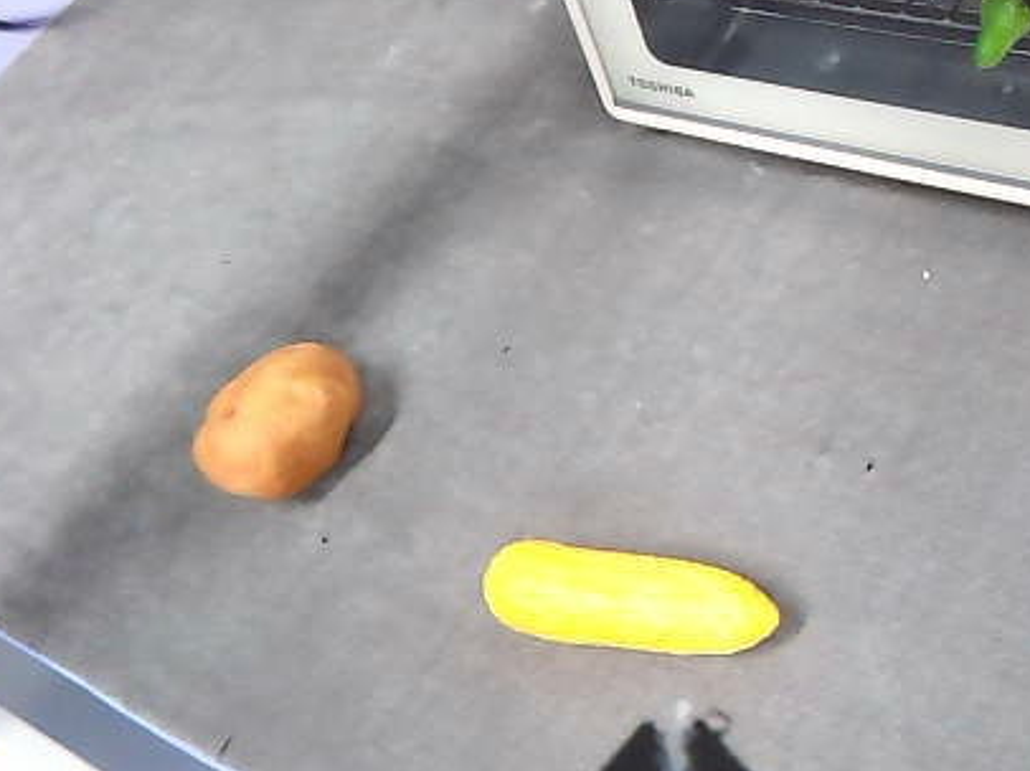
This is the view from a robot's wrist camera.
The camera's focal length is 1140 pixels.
Query: Check whether the width of the yellow corn cob is under 7 cm. (Y/N)
Result: Y
Query: What's the overall length of the yellow corn cob, in centimeters?
Result: 13.4
